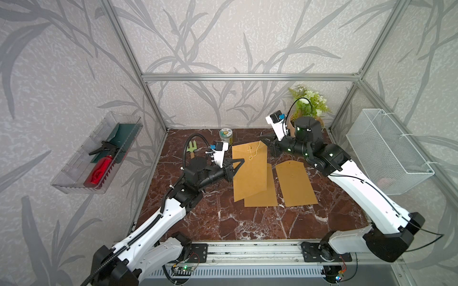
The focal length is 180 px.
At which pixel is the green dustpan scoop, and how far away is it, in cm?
(116, 147), 67.8 cm
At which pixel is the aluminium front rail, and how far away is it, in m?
(231, 253), 0.764 m
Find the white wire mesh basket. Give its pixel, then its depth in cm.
(396, 167), 62.2 cm
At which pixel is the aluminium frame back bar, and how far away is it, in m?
(339, 77), 0.955 m
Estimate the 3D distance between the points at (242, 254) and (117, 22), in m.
1.14
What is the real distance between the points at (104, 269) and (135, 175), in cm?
63.9
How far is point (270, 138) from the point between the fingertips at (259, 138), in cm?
7.6
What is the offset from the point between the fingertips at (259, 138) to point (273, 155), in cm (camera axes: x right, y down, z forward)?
3.8, 6.0, -7.9
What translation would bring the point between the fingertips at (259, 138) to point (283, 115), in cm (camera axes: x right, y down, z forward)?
5.9, -6.8, -12.4
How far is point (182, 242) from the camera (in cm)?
64.7
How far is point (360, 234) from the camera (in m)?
0.52
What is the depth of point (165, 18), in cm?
76.9
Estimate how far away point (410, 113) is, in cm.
71.0
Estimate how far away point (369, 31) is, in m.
0.81
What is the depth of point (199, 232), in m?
0.81
